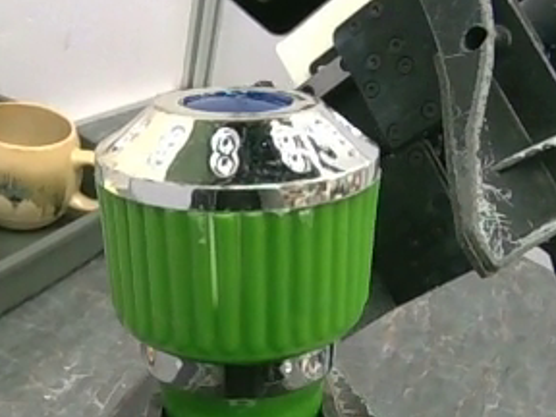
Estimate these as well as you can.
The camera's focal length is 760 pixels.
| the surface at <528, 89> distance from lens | 9.6 inches |
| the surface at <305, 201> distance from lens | 3.5 inches |
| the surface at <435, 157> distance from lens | 10.7 inches |
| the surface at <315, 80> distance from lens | 11.9 inches |
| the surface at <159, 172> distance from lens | 3.5 inches |
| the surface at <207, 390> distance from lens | 4.0 inches |
